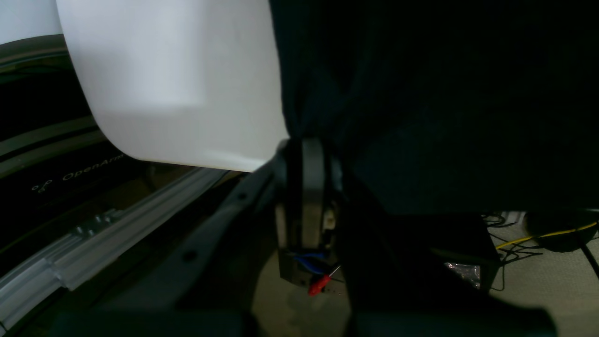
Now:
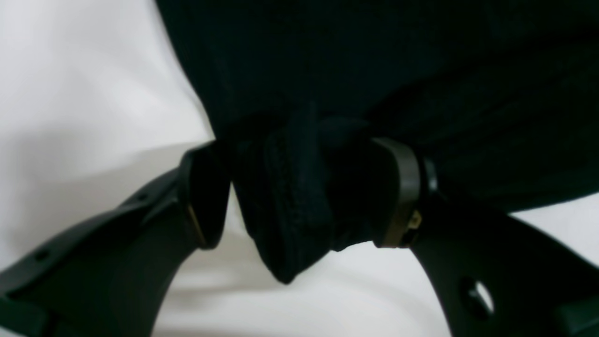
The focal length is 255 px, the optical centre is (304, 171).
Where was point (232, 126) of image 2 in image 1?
moved
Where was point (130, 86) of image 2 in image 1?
out of view
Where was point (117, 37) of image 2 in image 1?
out of view
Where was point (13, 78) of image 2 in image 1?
out of view
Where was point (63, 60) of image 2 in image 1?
out of view
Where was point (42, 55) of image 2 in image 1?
out of view
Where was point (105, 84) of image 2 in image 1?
out of view
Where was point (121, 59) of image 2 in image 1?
out of view
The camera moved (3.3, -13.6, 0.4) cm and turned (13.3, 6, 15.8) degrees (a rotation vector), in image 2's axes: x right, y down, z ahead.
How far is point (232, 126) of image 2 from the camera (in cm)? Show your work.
In image 1: it moved, so can't triangulate
Depth ≈ 11.7 cm
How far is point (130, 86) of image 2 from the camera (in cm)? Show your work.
In image 1: out of view, so can't triangulate
Depth ≈ 13.1 cm
